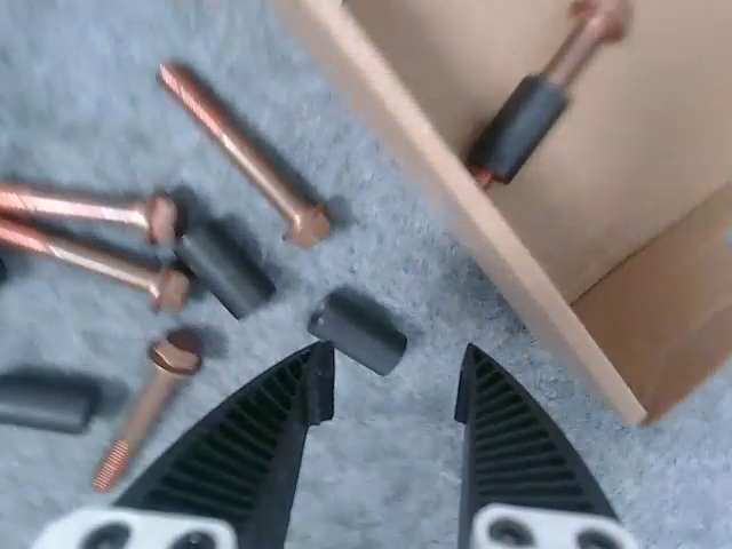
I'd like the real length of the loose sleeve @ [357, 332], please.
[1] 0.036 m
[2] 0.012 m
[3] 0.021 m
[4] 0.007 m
1
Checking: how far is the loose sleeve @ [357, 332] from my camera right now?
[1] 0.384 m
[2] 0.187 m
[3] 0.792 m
2
